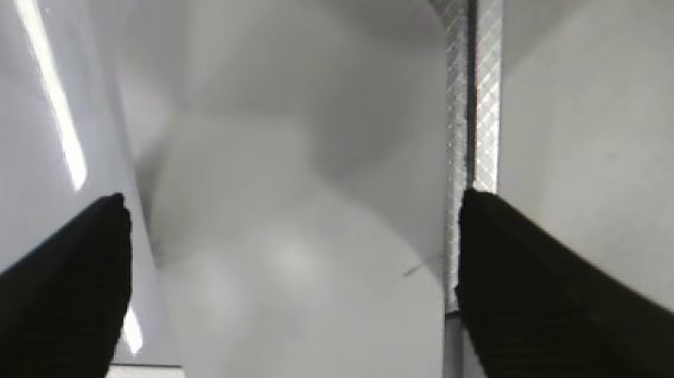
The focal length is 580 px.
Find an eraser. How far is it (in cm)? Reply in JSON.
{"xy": [294, 143], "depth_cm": 11.3}
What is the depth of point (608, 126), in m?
0.15
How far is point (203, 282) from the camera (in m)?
0.13
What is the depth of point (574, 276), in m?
0.09
